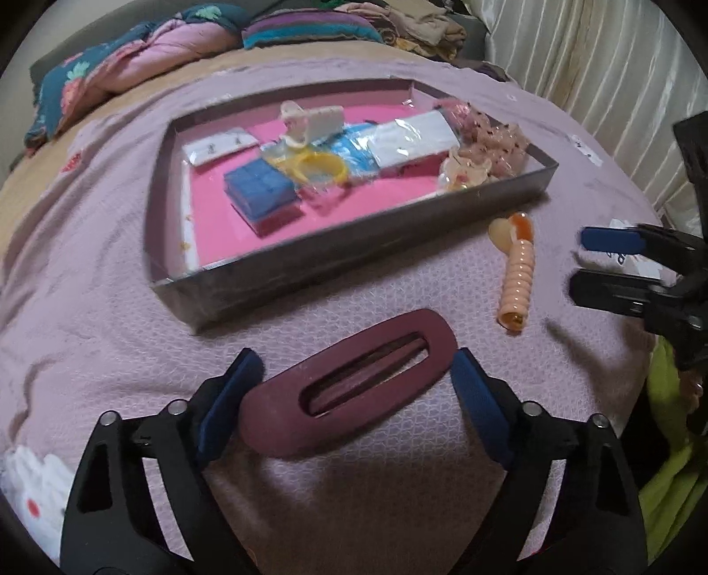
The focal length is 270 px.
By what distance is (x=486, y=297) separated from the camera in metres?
0.138

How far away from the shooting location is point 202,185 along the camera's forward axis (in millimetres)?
180

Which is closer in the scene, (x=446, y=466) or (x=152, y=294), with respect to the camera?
(x=446, y=466)

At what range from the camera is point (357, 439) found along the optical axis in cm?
9.6

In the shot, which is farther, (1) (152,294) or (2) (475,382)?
(1) (152,294)

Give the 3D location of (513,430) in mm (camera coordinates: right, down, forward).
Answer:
(47, 44, 62)

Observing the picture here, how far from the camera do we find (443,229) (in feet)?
0.501

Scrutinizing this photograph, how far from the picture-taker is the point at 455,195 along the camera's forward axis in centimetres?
12.9

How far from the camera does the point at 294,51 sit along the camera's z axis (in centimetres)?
61.7

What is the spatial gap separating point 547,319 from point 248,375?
162mm

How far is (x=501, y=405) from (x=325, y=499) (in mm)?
74

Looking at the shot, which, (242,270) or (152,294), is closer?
(242,270)

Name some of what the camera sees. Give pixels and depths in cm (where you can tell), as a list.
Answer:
- dark tray (354, 248): 12.4 cm
- peach spiral hair tie (516, 274)
- curtain (598, 67)
- maroon oval hair clip (283, 425): 8.5 cm

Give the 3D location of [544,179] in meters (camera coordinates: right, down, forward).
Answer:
(0.163, -0.087, 0.179)

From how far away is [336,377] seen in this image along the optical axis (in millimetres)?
102

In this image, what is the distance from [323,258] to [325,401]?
60 mm

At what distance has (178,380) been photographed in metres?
0.100

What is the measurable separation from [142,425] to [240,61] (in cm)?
88.6
